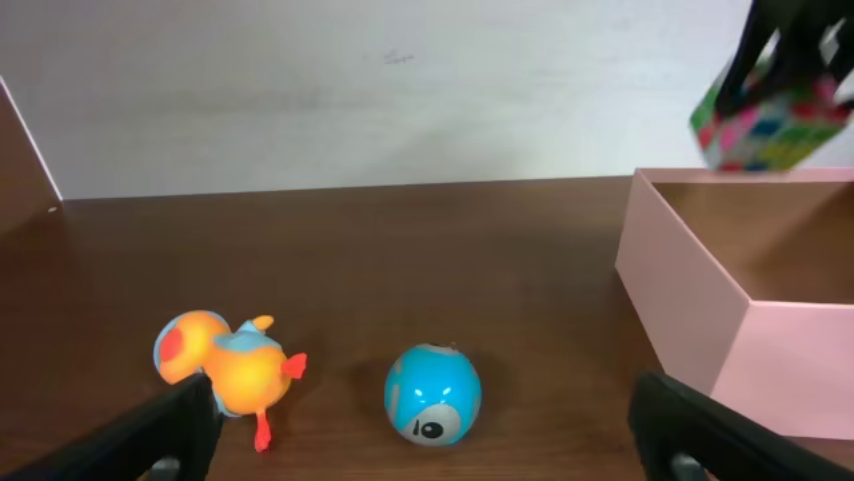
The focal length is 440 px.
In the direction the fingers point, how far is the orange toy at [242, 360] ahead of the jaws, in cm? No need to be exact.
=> 14
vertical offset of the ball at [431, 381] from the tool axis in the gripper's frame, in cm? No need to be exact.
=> down: 11
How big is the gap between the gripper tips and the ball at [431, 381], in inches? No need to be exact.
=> 6
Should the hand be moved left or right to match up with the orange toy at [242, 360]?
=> left
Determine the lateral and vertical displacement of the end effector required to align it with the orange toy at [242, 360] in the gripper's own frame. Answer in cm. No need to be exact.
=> left: 12, then down: 12
